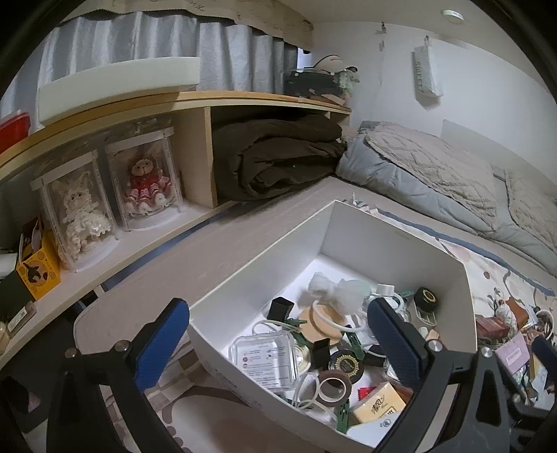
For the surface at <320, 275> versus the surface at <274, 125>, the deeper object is the surface at <274, 125>.
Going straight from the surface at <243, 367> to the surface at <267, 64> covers 116.6cm.
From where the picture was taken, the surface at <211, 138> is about 46.1cm away.
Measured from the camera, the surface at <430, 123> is 81.6cm away.
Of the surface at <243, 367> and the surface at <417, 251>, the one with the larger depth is the surface at <417, 251>.
